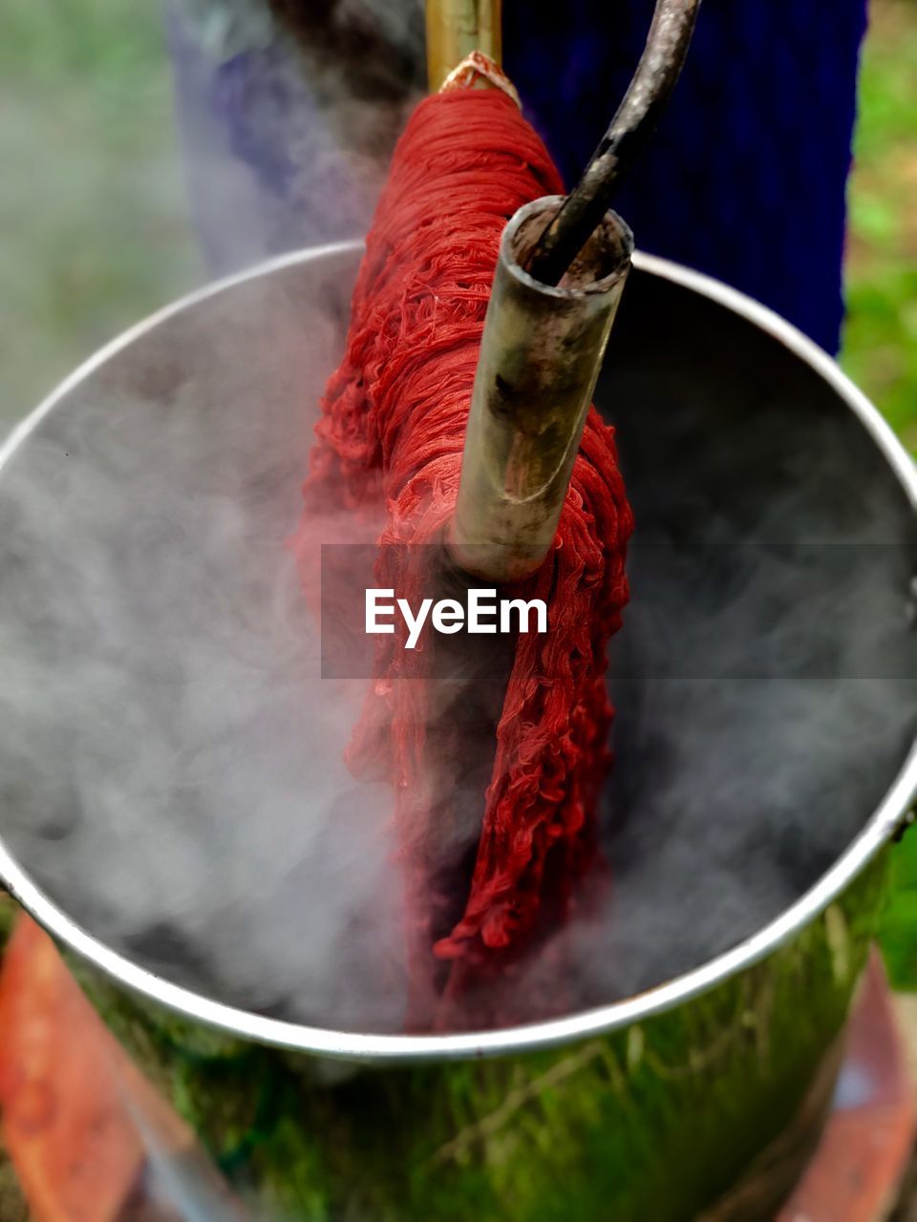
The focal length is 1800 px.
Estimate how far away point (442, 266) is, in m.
0.95
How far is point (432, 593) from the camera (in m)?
0.87
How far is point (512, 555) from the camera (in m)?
0.79
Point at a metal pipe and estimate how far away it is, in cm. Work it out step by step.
Location: (532, 393)
Edge pixels: (488, 577), (562, 200)
Span in pixels = sqrt((562 - 488)**2 + (577 - 200)**2) = 384 px
Actual span ~ 14.9 cm
Depth = focal length * actual span / span in pixels = 1800 * 14.9 / 384 = 69.8 cm
